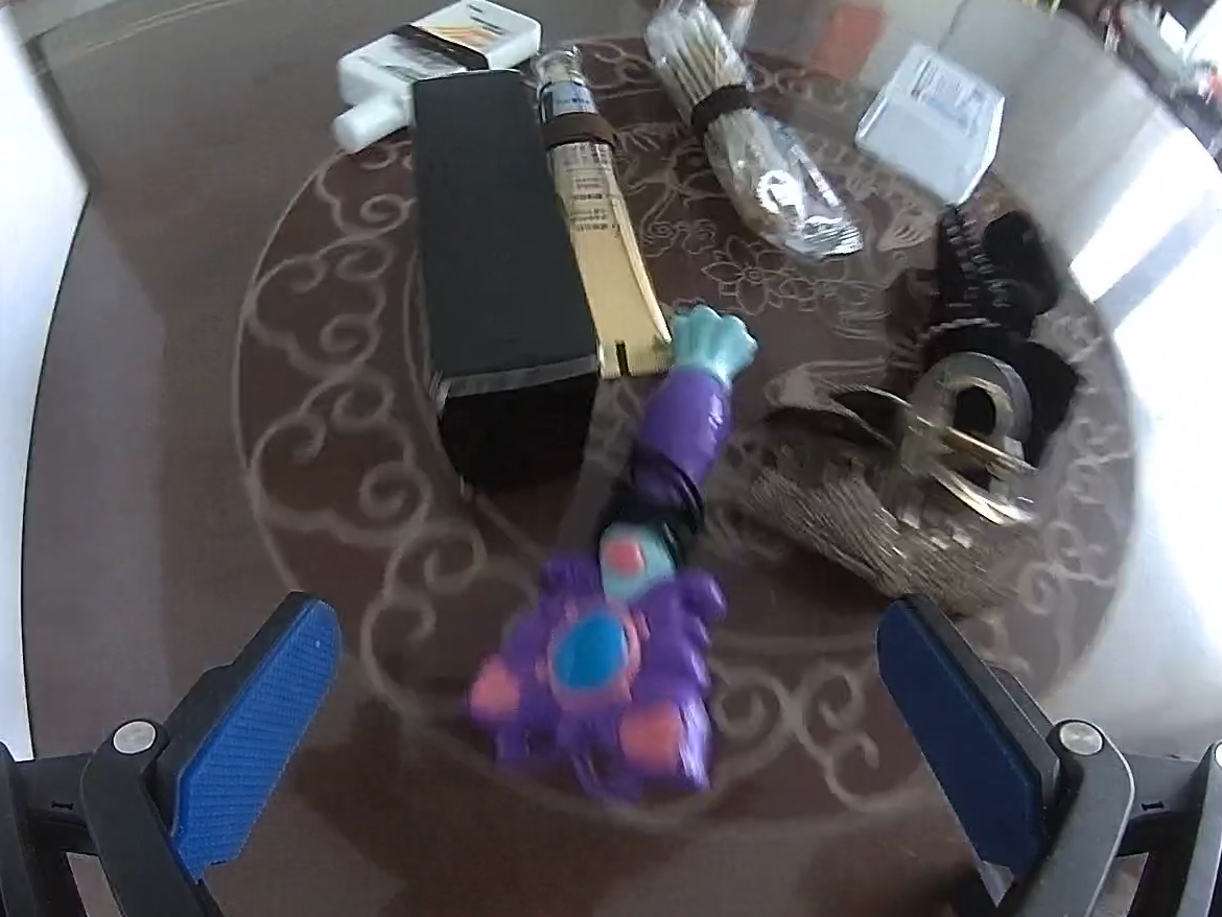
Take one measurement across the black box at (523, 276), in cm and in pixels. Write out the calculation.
Real size ≈ 3.0 cm
Opposite edges: (422, 284), (579, 272)
Apparent size = √((579 − 422)² + (284 − 272)²) = 157 px
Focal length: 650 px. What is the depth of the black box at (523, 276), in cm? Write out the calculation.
Distance from the camera = focal length × real size / apparent size = 650 × 3.0 / 157 = 12.4 cm
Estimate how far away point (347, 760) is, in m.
0.127
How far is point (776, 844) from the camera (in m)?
0.129
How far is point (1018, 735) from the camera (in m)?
0.062
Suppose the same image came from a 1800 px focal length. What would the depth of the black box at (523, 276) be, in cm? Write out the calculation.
Distance from the camera = focal length × real size / apparent size = 1800 × 3.0 / 157 = 34.4 cm
